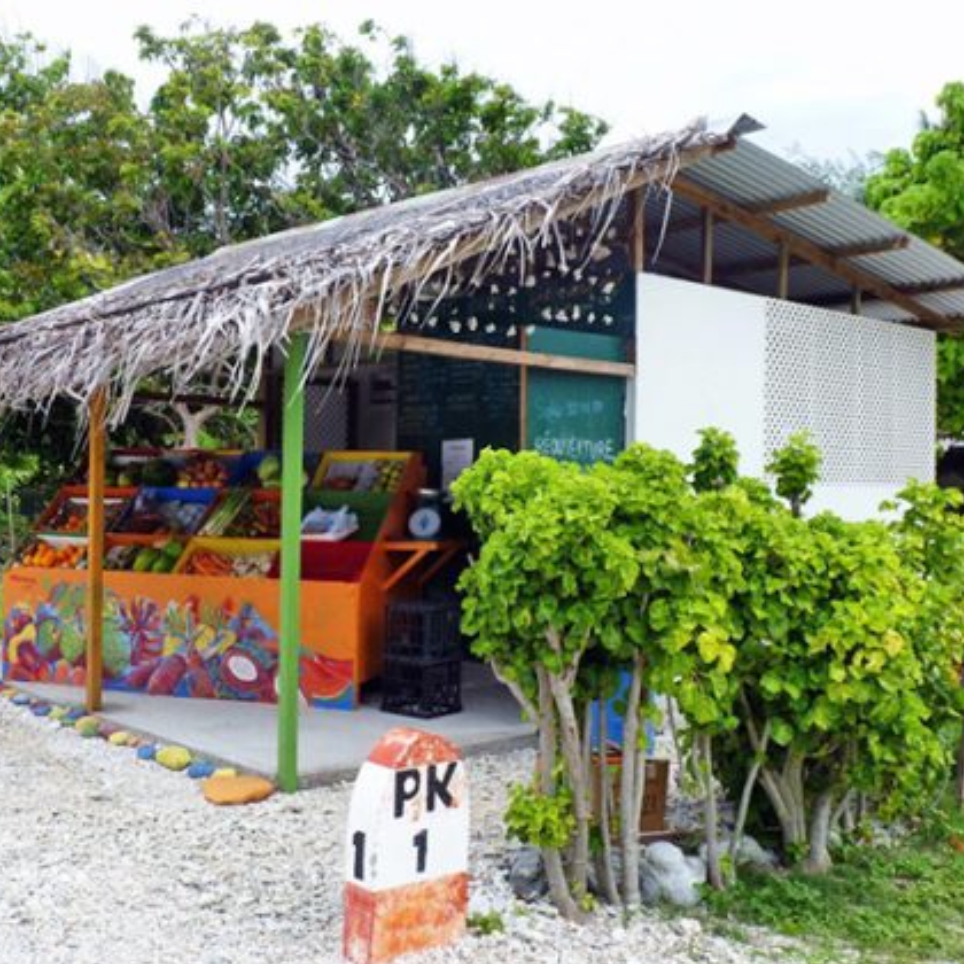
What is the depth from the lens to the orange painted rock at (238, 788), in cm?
528.5
